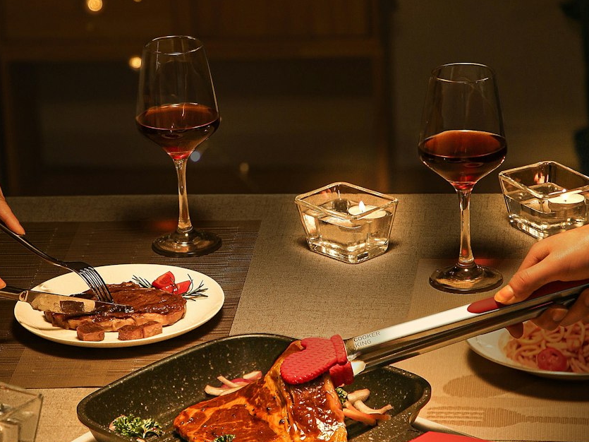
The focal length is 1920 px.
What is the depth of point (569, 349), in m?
1.79
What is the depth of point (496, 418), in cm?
172.7
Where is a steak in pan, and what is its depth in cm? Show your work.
Location: (269, 421)
Edges: (174, 427), (342, 416)
Apparent size = √((342 - 174)² + (427 - 416)²) = 168 px
Real size ≈ 14.3 cm
Depth = focal length × real size / apparent size = 1920 × 14.3 / 168 = 163.4 cm
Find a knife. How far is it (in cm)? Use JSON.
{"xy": [48, 299], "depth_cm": 195.4}
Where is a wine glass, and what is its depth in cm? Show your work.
Location: (462, 154)
Edges: (460, 63), (466, 289)
Apparent size = √((466 - 460)² + (289 - 63)²) = 226 px
Real size ≈ 23.8 cm
Depth = focal length × real size / apparent size = 1920 × 23.8 / 226 = 202.2 cm
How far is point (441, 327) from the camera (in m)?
1.65
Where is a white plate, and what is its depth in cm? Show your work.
Location: (118, 277)
Edges: (15, 314), (223, 295)
Apparent size = √((223 - 15)² + (314 - 295)²) = 209 px
Real size ≈ 21.5 cm
Depth = focal length × real size / apparent size = 1920 × 21.5 / 209 = 197.5 cm
